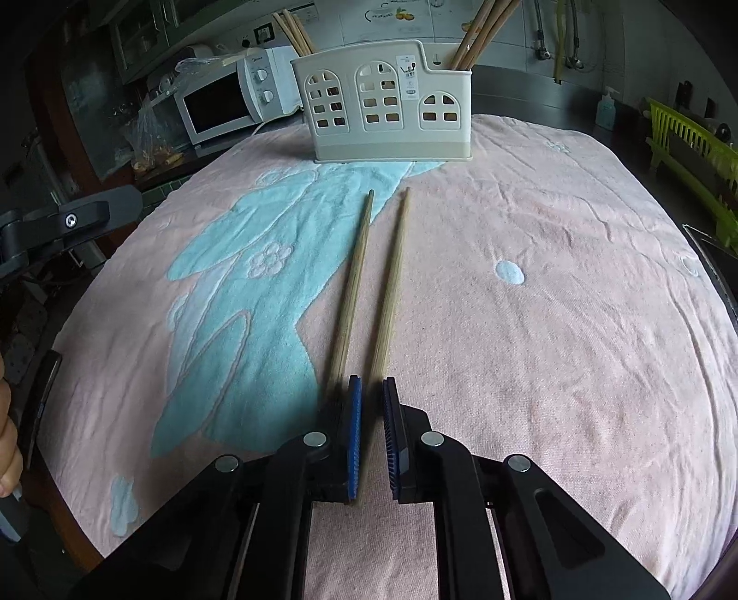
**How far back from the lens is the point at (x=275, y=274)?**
~195 mm.

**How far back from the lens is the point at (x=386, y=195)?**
~238 mm.

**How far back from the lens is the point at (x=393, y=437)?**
~83 mm.

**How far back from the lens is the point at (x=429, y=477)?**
~69 mm.

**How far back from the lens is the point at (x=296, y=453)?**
~72 mm.

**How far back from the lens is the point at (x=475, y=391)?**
~121 mm.

